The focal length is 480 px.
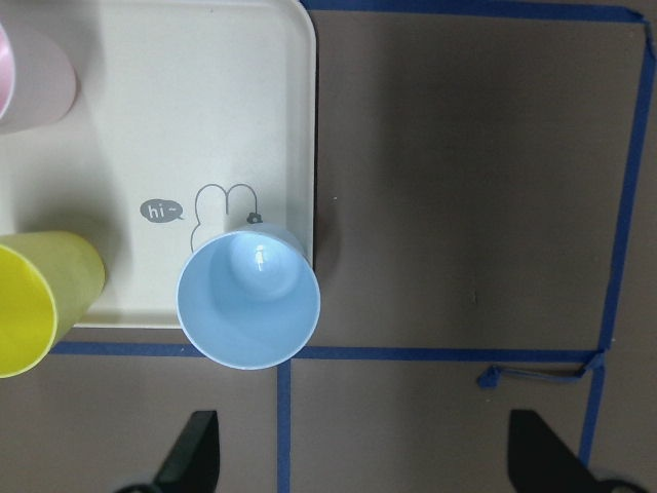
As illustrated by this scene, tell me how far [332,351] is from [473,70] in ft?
0.713

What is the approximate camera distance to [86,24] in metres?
0.294

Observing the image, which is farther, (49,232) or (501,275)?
(501,275)

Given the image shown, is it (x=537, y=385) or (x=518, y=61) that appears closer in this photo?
(x=518, y=61)

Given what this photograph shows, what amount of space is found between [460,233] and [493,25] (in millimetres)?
137

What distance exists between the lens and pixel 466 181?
327 millimetres

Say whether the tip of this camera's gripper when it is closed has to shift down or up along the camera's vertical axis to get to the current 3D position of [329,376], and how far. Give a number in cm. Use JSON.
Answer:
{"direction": "down", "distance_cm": 3.8}

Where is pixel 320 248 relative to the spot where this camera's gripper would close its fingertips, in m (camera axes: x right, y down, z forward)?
(-0.020, -0.058, 0.175)

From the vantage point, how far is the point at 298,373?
0.356 m

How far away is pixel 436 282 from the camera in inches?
13.50

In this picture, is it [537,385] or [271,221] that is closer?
[271,221]

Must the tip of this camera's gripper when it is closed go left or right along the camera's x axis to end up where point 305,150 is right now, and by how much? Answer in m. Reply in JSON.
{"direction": "left", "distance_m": 0.029}

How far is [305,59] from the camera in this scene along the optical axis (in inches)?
11.85

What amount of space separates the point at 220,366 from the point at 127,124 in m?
0.180

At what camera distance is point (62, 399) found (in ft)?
1.160

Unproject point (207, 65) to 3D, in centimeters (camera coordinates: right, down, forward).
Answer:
(-7.8, -11.7, 30.3)

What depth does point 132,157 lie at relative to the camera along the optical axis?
1.032 ft

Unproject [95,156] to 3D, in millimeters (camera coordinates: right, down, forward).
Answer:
(-155, -60, 313)

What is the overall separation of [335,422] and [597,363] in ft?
0.671

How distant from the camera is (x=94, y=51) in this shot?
298 mm

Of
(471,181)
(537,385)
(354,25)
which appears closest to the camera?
(354,25)

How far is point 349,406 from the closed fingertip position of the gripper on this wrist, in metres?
0.212

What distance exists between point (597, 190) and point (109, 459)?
412mm

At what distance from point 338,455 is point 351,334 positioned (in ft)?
0.334

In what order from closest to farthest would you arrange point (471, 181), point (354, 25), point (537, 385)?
point (354, 25)
point (471, 181)
point (537, 385)

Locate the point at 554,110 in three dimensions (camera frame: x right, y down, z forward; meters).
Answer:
(0.149, -0.092, 0.317)

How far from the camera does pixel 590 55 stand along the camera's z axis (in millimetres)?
310
